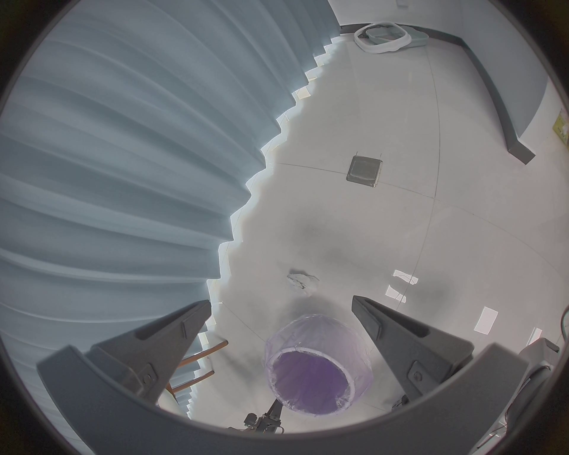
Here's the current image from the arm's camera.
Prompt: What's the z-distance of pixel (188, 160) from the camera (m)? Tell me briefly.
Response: The camera sees pixel (188, 160) at a depth of 0.447 metres.

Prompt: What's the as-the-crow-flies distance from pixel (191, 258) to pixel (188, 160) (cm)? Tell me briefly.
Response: The Euclidean distance from pixel (191, 258) to pixel (188, 160) measures 42.8 centimetres.

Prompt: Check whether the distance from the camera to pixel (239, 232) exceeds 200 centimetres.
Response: nope

